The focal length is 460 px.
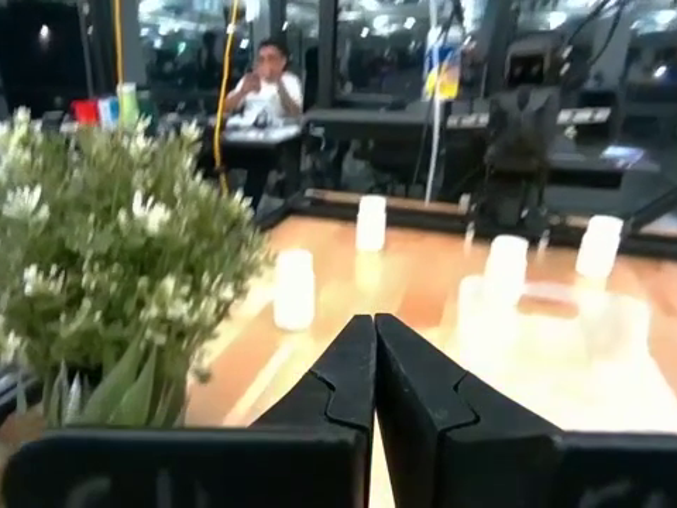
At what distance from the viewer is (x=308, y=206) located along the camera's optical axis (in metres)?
0.836

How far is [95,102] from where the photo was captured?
92.31 inches

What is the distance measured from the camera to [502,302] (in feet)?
1.359

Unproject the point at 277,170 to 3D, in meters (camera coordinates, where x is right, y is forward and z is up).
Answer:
(-0.338, 2.496, 0.459)

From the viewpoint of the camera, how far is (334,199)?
0.882 metres

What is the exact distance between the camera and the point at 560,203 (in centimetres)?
107.5

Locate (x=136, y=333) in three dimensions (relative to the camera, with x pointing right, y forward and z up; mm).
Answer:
(-98, 215, -38)

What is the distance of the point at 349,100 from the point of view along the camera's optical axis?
1.190 meters

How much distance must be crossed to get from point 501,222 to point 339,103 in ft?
2.058

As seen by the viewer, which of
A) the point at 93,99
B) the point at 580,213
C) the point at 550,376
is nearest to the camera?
the point at 550,376

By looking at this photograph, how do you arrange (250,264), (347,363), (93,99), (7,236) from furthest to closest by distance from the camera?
1. (93,99)
2. (250,264)
3. (7,236)
4. (347,363)

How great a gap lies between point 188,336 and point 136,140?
118 mm

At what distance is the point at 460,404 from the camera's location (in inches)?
2.54

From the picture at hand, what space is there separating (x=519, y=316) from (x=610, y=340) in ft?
0.246

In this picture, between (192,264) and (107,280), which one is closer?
(107,280)

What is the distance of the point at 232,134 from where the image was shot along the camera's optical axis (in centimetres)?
225.5

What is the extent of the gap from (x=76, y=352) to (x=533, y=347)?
0.379m

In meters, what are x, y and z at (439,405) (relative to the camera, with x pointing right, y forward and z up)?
(0.014, 0.064, -0.021)

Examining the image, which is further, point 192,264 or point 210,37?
point 210,37

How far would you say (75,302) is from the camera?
217 millimetres

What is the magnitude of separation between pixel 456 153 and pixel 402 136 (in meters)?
0.132

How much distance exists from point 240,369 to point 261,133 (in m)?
2.044
